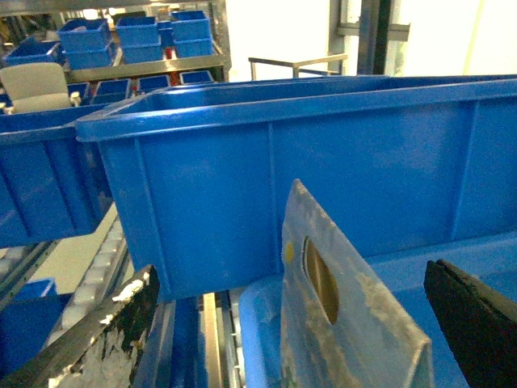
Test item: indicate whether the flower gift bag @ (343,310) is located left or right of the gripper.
Right.
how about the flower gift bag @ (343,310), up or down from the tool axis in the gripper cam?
Down.
